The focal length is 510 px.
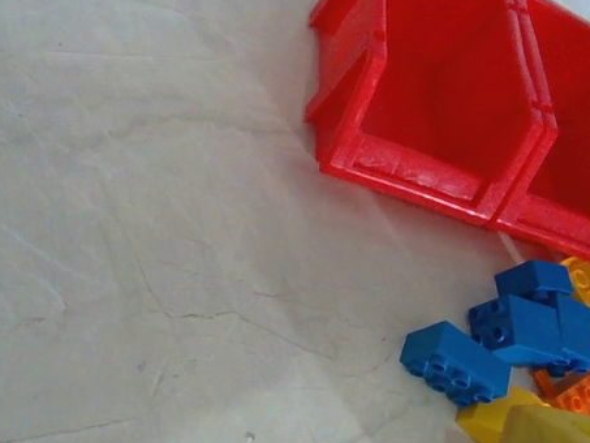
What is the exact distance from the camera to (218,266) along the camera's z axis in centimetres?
26.4

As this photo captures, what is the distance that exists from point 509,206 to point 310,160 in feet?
0.416

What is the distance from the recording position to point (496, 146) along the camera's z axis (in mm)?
336

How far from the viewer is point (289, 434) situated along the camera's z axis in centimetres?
24.4

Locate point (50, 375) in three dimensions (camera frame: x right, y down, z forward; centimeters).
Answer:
(-10.3, 6.5, 20.3)

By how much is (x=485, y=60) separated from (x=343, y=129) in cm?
15.0

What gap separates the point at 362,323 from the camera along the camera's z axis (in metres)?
0.293

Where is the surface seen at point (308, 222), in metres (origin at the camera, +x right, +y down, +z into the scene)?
(0.007, 0.001, 0.306)

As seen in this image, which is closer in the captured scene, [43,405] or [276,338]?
[43,405]

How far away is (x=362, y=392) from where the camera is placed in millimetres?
274

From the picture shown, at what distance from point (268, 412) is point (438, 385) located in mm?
103

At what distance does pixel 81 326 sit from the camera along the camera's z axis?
0.218 m

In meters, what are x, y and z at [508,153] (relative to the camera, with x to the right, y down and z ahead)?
(0.128, -0.041, 0.325)

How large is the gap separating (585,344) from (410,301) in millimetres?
110

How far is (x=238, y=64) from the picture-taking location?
335mm

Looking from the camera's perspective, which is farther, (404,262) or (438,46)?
(438,46)

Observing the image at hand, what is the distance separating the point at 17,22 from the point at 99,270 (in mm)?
149

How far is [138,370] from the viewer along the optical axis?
222mm

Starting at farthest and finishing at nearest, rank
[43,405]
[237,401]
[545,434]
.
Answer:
[237,401] → [43,405] → [545,434]

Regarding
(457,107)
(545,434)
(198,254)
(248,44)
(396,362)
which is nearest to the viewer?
(545,434)

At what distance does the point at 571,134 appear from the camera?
429mm

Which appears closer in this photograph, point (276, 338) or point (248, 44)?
point (276, 338)

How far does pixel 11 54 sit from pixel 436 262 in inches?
11.06
